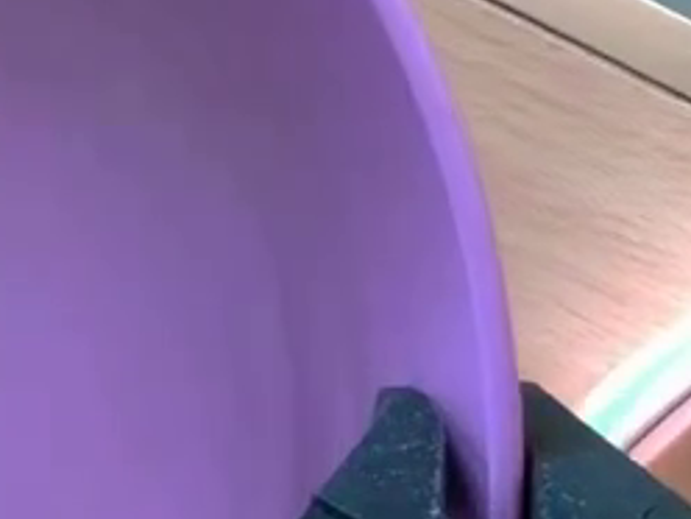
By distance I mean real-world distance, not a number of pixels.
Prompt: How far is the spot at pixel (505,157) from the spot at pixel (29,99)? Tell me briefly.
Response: Straight line: 3.0 in.

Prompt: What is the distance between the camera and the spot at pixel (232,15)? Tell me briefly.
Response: About 4.6 in.

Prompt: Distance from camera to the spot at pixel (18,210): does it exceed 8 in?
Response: no

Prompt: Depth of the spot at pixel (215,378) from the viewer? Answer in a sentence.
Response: It's roughly 5.3 in from the lens.

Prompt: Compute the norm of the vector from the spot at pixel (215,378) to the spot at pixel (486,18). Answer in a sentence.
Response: That's roughly 2.8 in.

